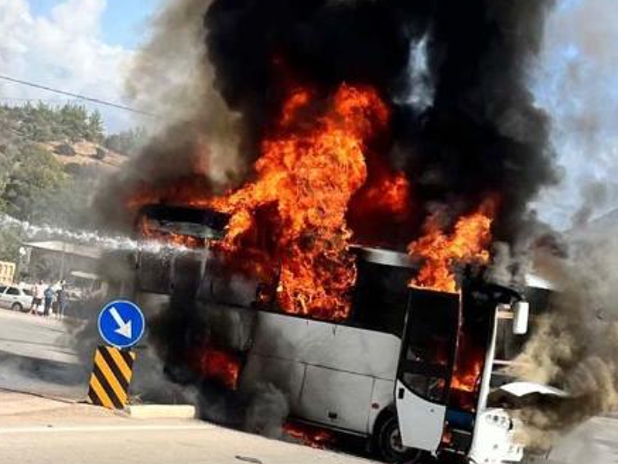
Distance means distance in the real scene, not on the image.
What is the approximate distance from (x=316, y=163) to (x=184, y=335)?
11.9 ft

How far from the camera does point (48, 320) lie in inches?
1723

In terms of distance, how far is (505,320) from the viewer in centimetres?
1361

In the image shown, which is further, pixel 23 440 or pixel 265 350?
pixel 265 350

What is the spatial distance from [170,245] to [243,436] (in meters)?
3.75

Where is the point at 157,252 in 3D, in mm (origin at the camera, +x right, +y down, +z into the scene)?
(-2556, 349, 16653)

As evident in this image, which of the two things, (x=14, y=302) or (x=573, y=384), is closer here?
(x=573, y=384)

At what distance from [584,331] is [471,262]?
2.17 metres

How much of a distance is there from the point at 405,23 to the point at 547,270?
6.59 metres

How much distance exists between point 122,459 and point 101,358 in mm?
3764

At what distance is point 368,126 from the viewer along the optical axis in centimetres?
1781

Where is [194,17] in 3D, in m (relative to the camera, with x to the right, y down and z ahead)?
(-2.56, -4.80, 22.23)

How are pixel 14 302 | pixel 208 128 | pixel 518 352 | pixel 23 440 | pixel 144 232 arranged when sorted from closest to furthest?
pixel 23 440, pixel 518 352, pixel 144 232, pixel 208 128, pixel 14 302

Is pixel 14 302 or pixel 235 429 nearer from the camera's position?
pixel 235 429

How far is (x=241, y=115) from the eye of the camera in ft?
64.5

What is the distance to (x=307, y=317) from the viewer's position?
14940 mm

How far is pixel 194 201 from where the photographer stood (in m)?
18.6

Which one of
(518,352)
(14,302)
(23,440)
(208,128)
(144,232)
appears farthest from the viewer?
(14,302)

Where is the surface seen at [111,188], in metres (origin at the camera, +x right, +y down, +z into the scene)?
(-4.28, -0.93, 21.39)

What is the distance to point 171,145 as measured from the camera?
21.9m

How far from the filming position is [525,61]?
1820cm

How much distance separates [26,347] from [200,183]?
28.2ft

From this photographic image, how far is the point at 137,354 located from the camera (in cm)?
1628
